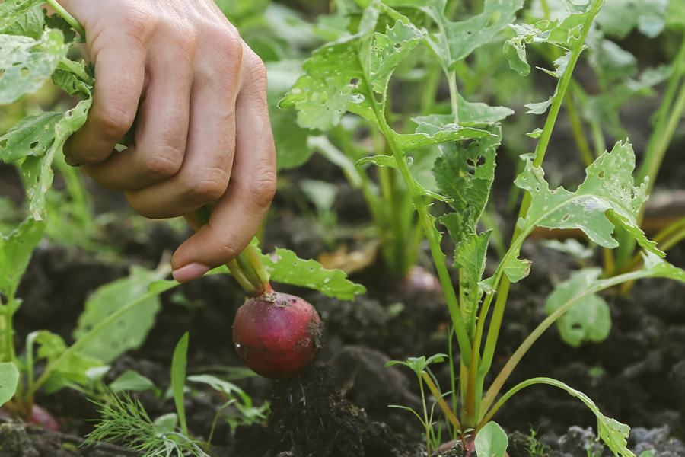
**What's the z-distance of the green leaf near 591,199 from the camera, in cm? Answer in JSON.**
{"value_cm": 31.1}

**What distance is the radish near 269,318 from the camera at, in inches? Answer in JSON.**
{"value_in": 13.1}

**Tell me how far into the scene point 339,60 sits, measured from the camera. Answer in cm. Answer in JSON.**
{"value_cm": 27.8}

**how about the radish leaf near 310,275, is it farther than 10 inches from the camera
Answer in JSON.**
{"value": true}

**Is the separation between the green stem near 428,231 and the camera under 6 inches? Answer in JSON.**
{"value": false}

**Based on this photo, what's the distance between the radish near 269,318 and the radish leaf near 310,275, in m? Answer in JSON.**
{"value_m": 0.034}

